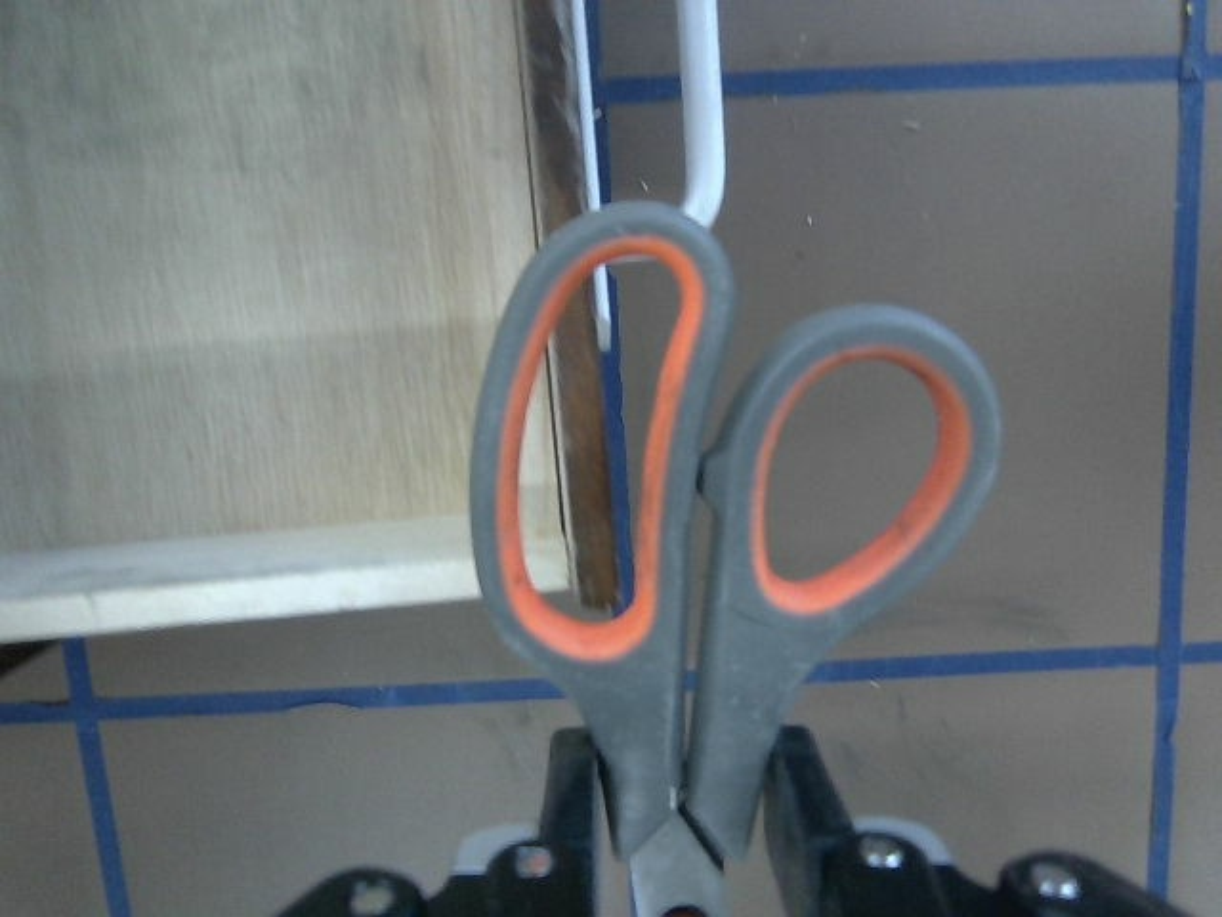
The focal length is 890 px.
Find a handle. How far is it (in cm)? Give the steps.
Location: (617, 667)
Endpoints: (472, 510), (686, 534)
Span in pixels = √((686 - 472)² + (534 - 510)²) = 215 px
Physical span ≈ 3.4 cm
Distance from the camera = focal length · physical span / span in pixels = 890 · 3.4 / 215 = 14.1 cm
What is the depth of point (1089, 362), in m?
0.367
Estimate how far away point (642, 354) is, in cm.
36.5
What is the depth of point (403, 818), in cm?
39.8
